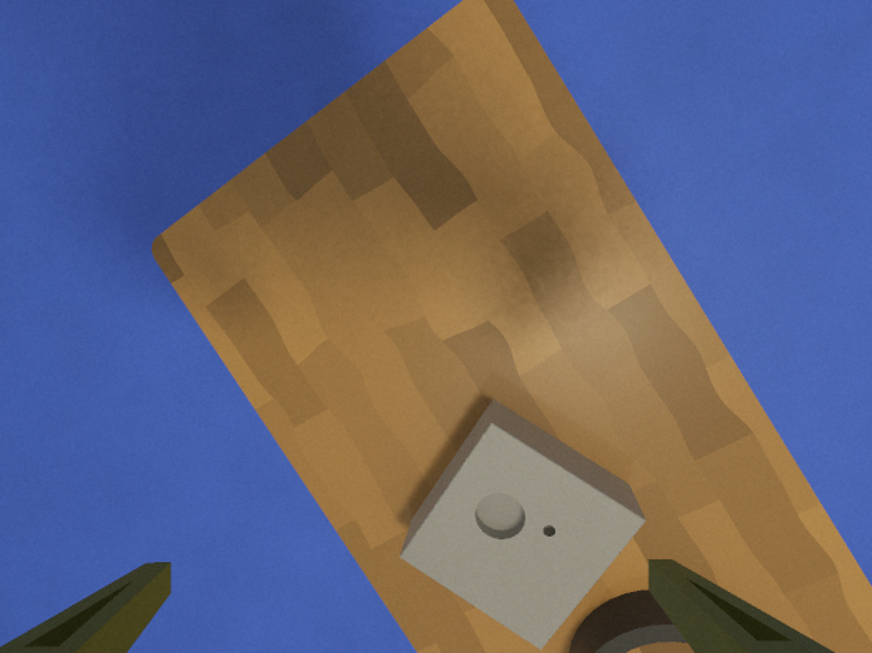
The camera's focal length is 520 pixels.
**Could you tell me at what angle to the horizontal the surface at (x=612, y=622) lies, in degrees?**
90

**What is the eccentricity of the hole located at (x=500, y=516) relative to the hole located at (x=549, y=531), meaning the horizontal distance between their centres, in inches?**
1

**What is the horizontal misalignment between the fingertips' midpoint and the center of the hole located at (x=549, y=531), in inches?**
3

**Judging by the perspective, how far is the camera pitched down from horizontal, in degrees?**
77

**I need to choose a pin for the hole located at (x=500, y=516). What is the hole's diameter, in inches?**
1

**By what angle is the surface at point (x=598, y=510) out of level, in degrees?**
0

